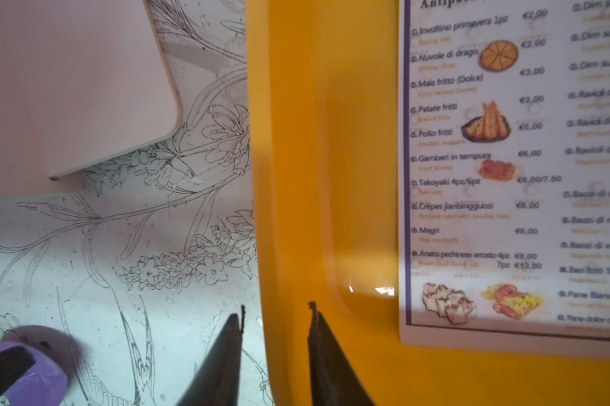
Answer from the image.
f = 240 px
- approach-axis distance from the gripper tips to the Special Menu sheet at [513, 63]: 7.3 cm
- gripper approach offset of the yellow tray at [320, 22]: 10.1 cm
- Tool tip up/down in camera frame to the Special Menu sheet at [513, 63]: up
- lateral gap from the jaws to the yellow tray at [320, 22]: 2.5 cm right
- required lateral move for the Special Menu sheet at [513, 63]: right
